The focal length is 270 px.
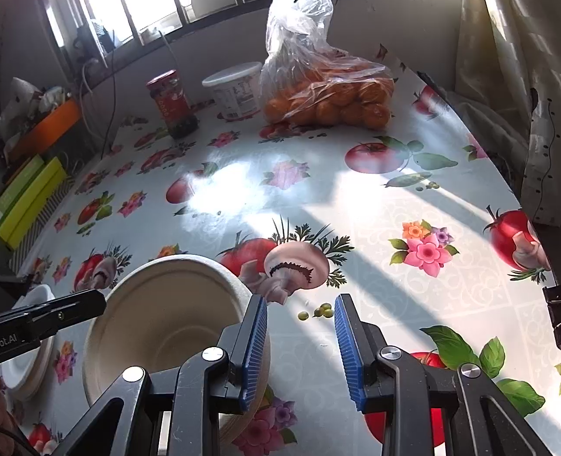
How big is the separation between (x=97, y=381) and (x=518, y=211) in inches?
14.70

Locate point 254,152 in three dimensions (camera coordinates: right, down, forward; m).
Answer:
(-0.037, -0.106, 0.367)

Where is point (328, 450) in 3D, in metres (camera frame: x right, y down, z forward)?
(0.026, 0.134, 0.119)

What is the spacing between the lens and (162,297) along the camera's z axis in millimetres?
175

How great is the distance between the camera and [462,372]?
0.191 ft

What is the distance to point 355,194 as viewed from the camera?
25.7 cm

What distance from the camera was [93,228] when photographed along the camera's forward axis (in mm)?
368

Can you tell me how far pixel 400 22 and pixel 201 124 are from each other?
495mm

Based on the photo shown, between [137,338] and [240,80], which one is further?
[240,80]

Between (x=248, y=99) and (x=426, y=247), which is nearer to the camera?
(x=426, y=247)

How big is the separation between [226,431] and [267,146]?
0.34 metres

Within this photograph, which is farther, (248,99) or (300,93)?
(248,99)

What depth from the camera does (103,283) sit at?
273mm

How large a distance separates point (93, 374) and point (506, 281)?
0.31m

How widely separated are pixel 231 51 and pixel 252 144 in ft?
1.06

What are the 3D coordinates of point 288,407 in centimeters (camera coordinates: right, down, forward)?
(0.3, 11.6, 14.5)

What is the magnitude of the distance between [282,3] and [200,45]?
0.32m

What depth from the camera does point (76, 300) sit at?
13.3 centimetres

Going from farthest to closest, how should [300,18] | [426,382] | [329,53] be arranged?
[329,53], [300,18], [426,382]

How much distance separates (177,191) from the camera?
353mm

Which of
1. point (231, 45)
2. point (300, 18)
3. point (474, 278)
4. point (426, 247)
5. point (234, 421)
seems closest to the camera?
point (234, 421)

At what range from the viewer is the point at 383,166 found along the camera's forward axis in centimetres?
27.6

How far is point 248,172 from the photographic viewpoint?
335 mm
